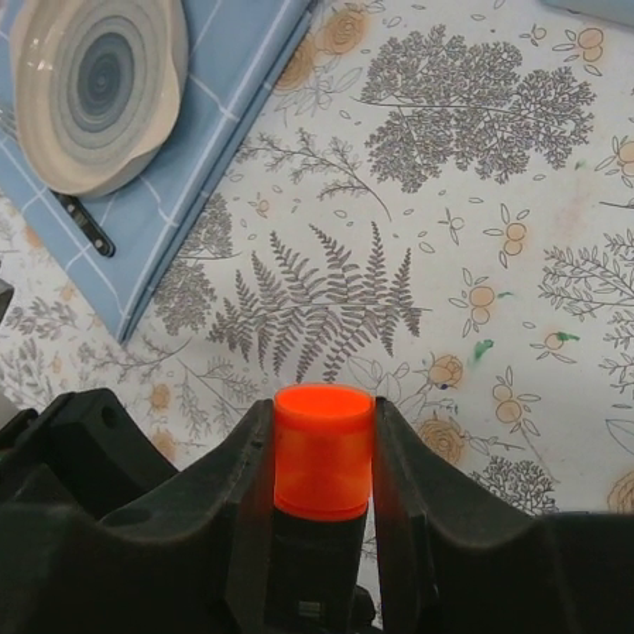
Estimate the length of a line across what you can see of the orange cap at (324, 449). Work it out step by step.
Actual size ~ 3.6 cm
Edge pixels: (324, 384), (324, 520)
Apparent size = 520 - 384 = 136 px
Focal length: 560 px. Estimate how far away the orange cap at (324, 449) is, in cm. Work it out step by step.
Distance = focal length * actual size / apparent size = 560 * 3.6 / 136 = 14.8 cm
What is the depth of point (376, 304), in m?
0.320
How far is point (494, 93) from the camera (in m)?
0.285
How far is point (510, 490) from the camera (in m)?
0.282
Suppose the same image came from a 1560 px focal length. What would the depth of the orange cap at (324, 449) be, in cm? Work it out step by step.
Distance = focal length * actual size / apparent size = 1560 * 3.6 / 136 = 41.3 cm
